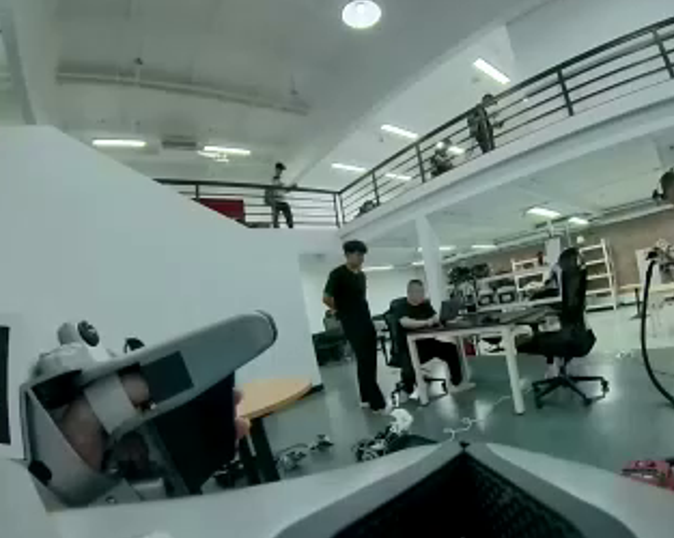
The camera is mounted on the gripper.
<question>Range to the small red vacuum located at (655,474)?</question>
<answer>466 mm, roughly.</answer>
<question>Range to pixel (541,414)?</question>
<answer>1860 mm, roughly.</answer>
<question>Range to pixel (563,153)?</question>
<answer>2854 mm, roughly.</answer>
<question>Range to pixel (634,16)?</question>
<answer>2054 mm, roughly.</answer>
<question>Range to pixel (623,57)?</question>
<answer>2275 mm, roughly.</answer>
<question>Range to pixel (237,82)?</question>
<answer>6156 mm, roughly.</answer>
